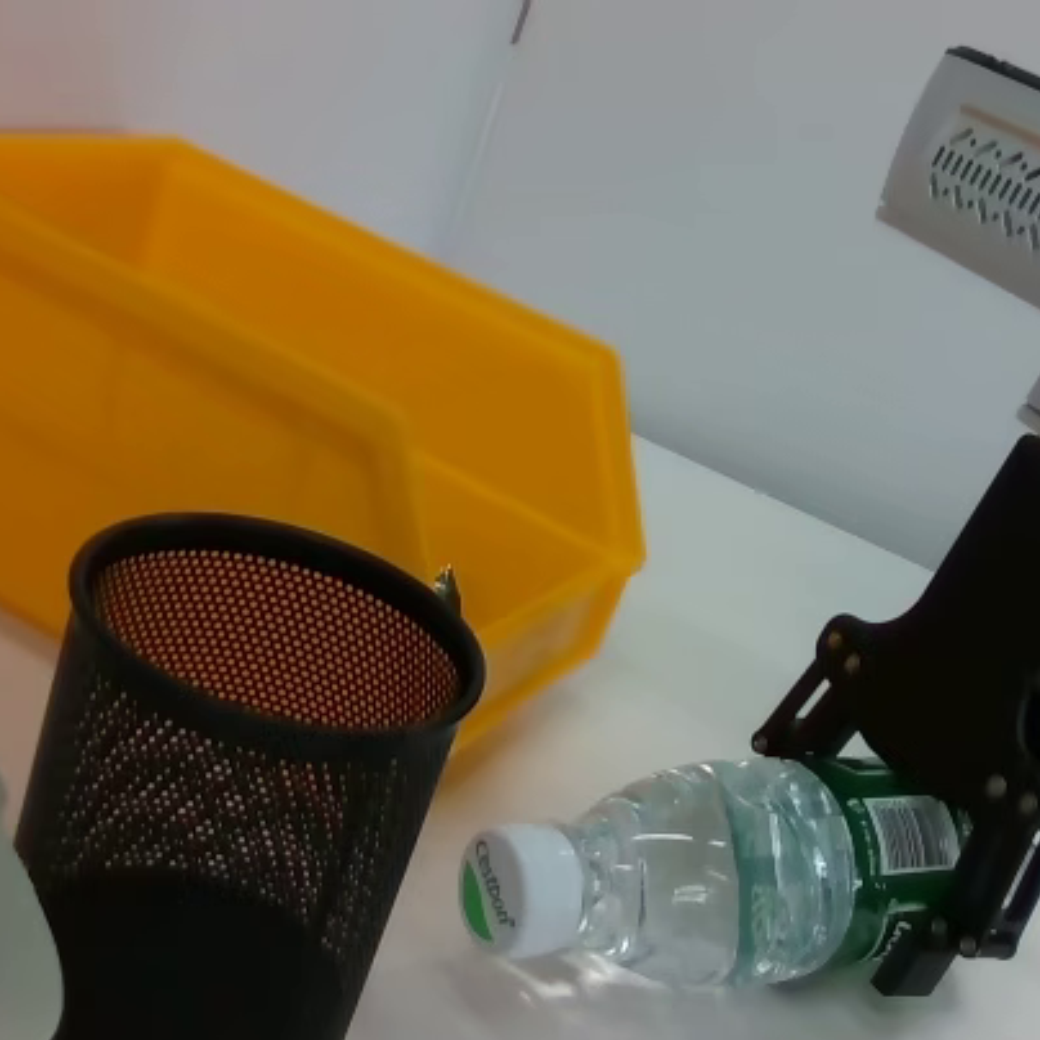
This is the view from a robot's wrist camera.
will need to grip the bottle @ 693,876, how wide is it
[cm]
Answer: 5.8 cm
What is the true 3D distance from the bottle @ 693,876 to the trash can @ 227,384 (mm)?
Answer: 174 mm
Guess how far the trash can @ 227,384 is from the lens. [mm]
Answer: 406 mm
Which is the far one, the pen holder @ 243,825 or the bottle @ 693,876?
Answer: the bottle
